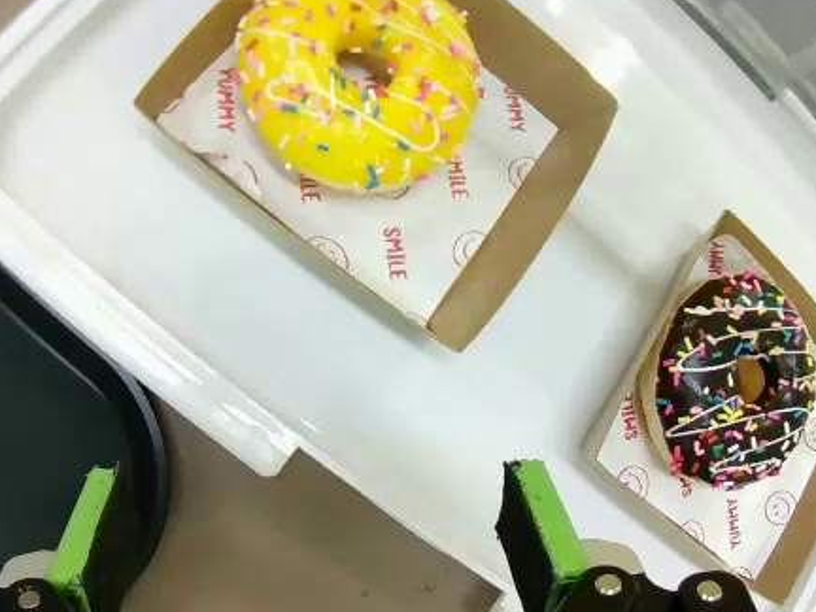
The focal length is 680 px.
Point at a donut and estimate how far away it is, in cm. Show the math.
Position in the image: (357, 136)
Opposite edges: (238, 75), (478, 75)
Apparent size = 478 - 238 = 240 px
True size ≈ 9.0 cm
Depth = focal length * true size / apparent size = 680 * 9.0 / 240 = 25.5 cm
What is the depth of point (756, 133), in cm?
31.8
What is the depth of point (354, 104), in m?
0.23
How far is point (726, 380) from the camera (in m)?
0.25
